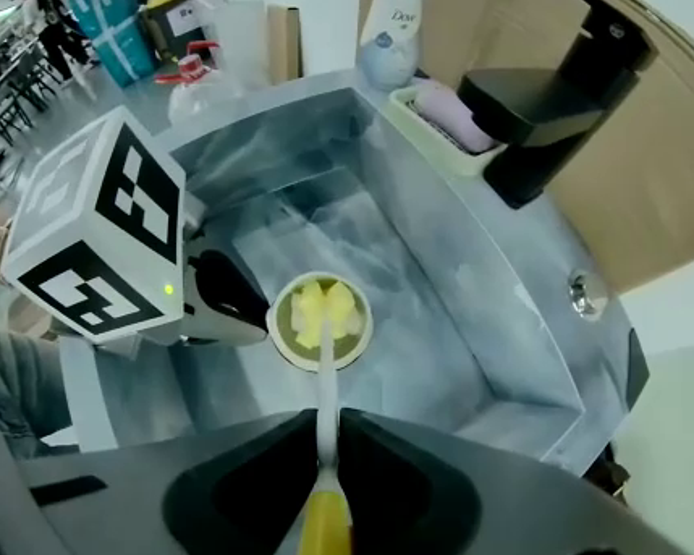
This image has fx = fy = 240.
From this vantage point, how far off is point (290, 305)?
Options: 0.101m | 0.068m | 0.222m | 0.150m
0.222m
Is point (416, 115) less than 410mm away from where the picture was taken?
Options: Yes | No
Yes
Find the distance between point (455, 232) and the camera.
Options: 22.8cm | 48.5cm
22.8cm
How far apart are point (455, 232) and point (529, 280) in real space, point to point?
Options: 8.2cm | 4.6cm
8.2cm
